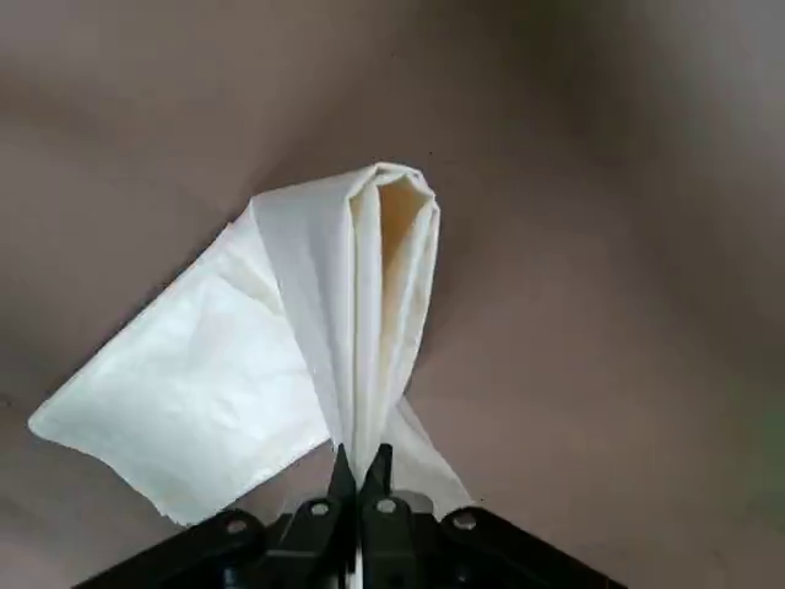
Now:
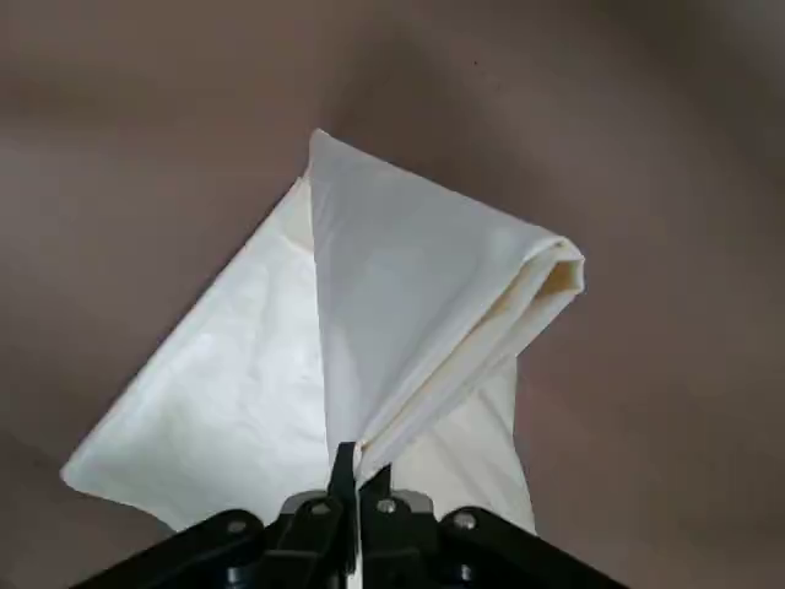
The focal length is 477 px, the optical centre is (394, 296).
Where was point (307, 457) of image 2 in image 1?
[244, 434]
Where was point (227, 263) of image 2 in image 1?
[183, 269]
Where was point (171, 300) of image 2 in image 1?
[132, 293]
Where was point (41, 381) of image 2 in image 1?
[18, 341]
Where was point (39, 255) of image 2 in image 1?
[14, 239]
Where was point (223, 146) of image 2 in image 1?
[183, 168]
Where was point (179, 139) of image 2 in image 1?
[142, 155]
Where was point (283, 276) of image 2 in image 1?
[232, 290]
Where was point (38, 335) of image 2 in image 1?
[14, 305]
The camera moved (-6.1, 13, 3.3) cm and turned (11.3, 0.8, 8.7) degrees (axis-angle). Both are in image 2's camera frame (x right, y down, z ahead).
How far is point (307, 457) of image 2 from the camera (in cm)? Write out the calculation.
In image 1: (244, 434)
Lens distortion: small
Without the rotation = (244, 434) rotated by (-11.3, -0.8, -8.7) degrees = (255, 569)
Disparity in y = 569 − 457 = 112 px
Pixels from centre = 569 − 296 = 273 px
Depth = (focal length × move down − pixels from centre × move ahead) / disparity = (477 × 13 − 273 × 3.3) / 112 = (6201 − 900.9) / 112 = 5300.1 / 112 = 47.3 cm
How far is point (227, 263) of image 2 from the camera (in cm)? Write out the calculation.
In image 1: (183, 269)
Lens distortion: small
Without the rotation = (183, 269) rotated by (-11.3, -0.8, -8.7) degrees = (177, 397)
Disparity in y = 397 − 263 = 134 px
Pixels from centre = 397 − 296 = 101 px
Depth = (focal length × move down − pixels from centre × move ahead) / disparity = (477 × 13 − 101 × 3.3) / 134 = (6201 − 333.3) / 134 = 5867.7 / 134 = 43.8 cm
